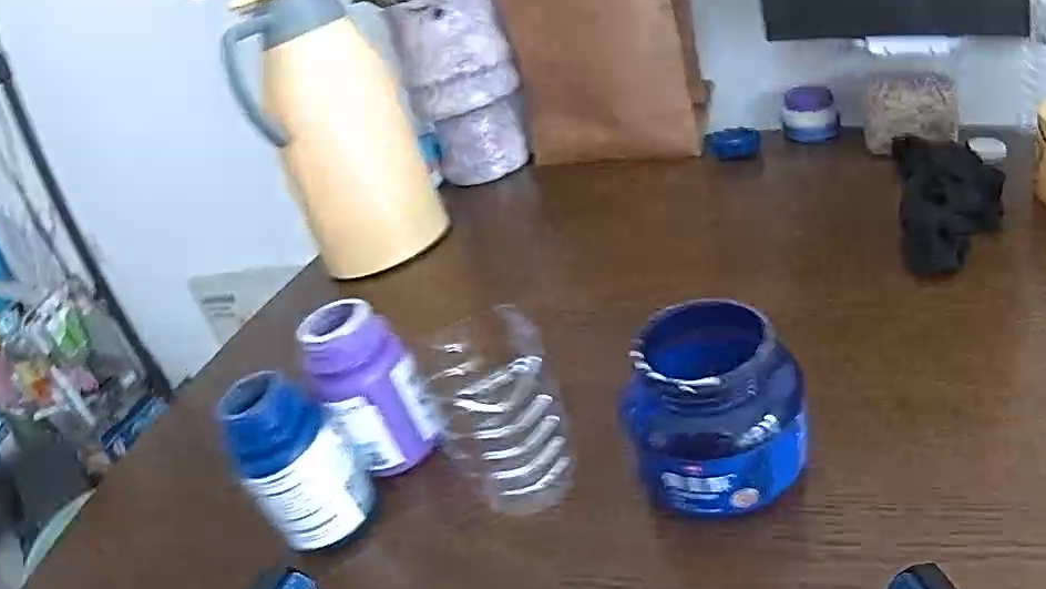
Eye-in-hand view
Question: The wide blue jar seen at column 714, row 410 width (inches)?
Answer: 3.3 in

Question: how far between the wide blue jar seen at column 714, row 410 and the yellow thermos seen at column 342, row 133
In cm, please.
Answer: 46.3 cm

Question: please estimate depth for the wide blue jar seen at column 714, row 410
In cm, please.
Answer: 28.6 cm

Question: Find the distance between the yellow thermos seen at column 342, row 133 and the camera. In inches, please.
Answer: 22.3 in

